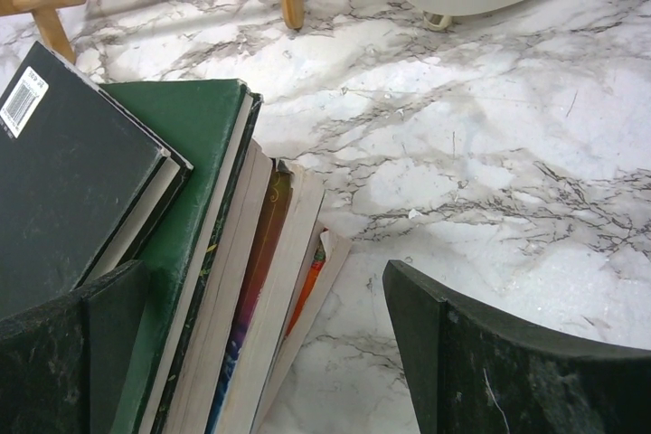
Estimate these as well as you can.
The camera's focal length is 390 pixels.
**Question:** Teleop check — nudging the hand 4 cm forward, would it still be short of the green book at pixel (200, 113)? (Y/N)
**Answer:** Y

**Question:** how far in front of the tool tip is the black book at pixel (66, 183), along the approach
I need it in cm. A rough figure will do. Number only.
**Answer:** 4

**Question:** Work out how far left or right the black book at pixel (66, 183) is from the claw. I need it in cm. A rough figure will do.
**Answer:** 8 left

